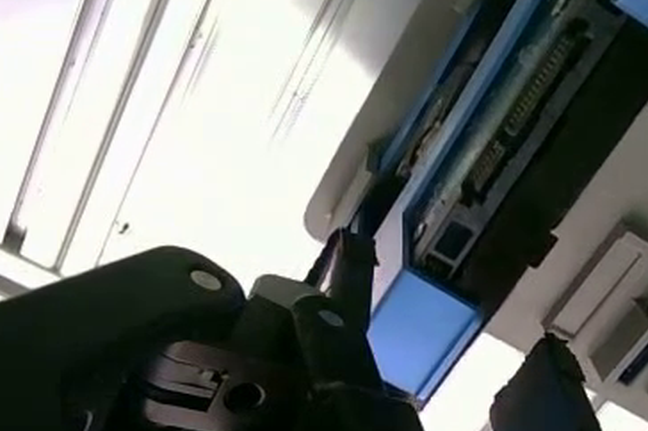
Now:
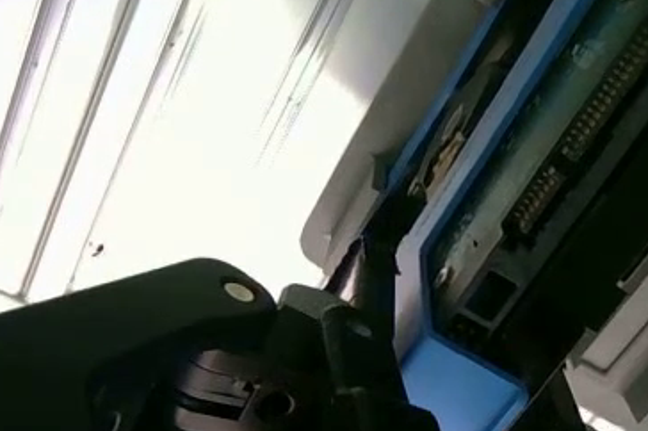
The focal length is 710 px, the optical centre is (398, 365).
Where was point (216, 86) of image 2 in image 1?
[231, 82]
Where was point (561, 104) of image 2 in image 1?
[505, 94]
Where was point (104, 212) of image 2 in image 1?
[130, 195]
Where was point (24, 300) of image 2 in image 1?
[58, 273]
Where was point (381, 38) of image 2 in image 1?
[375, 41]
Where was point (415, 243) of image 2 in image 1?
[399, 209]
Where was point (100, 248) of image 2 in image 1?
[126, 226]
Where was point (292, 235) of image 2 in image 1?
[296, 216]
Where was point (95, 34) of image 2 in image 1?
[126, 37]
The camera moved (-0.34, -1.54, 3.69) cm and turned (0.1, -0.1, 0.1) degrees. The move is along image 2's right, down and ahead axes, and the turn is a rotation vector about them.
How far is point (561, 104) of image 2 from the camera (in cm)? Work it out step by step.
In image 1: (505, 94)
Lens distortion: small
Without the rotation = (505, 94) rotated by (-0.1, 0.1, -0.1) degrees = (506, 95)
Shift in x = 506 − 561 = -55 px
Pixels from centre = 506 − 398 = 108 px
Depth = (focal length × move right − pixels from centre × move ahead) / shift = (710 × (-0.34) − 108 × 3.69) / (-55) = (-241.4 − 398.52) / (-55) = -639.92 / (-55) = 11.6 cm
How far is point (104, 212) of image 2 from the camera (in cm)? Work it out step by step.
In image 1: (130, 195)
Lens distortion: small
Without the rotation = (130, 195) rotated by (-0.1, 0.1, -0.1) degrees = (131, 197)
Shift in x = 131 − 104 = 27 px
Pixels from centre = 131 − 398 = -267 px
Depth = (focal length × move right − pixels from centre × move ahead) / shift = (710 × (-0.34) − (-267) × 3.69) / 27 = (-241.4 − (-985.23)) / 27 = 743.83 / 27 = 27.5 cm
